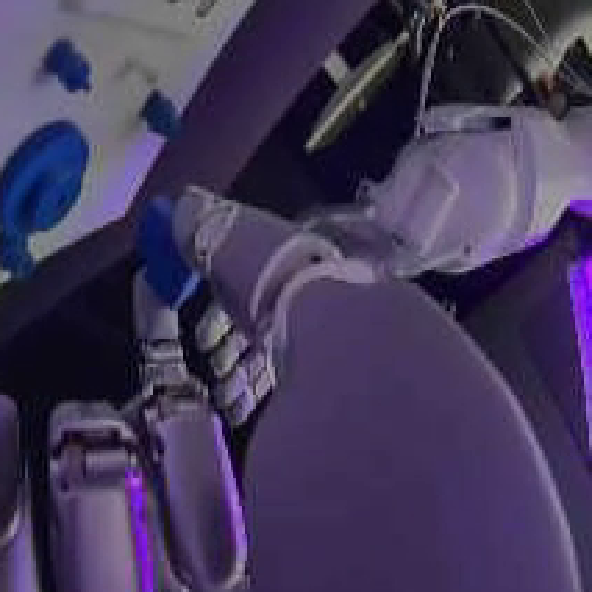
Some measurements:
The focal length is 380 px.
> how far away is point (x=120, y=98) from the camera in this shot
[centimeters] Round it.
21
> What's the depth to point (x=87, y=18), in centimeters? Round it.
14
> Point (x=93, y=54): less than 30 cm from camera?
Yes
